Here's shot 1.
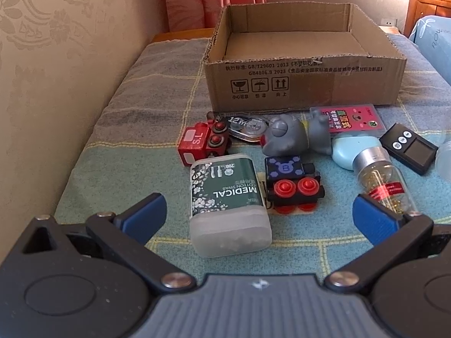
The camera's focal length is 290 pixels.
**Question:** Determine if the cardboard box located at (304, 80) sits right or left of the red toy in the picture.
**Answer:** right

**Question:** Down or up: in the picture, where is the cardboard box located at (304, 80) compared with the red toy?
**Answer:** up

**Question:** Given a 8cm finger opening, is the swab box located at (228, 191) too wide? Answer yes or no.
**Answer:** no

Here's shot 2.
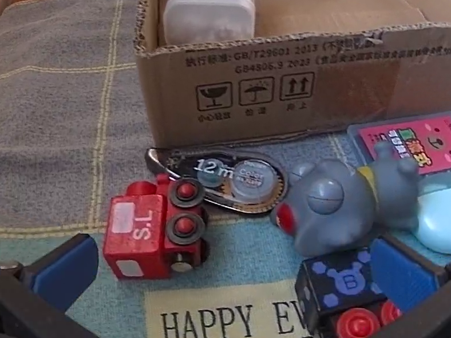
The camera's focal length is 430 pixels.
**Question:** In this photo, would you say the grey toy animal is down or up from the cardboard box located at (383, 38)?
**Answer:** down

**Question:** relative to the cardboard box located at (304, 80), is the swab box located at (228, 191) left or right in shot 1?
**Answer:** left

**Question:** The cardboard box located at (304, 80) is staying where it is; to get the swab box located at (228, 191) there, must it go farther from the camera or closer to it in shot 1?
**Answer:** farther

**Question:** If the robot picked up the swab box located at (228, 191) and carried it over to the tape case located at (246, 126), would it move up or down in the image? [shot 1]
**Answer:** up

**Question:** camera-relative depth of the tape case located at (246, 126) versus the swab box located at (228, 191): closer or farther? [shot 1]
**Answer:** farther

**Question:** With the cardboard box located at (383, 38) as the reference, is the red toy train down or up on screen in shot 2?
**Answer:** down

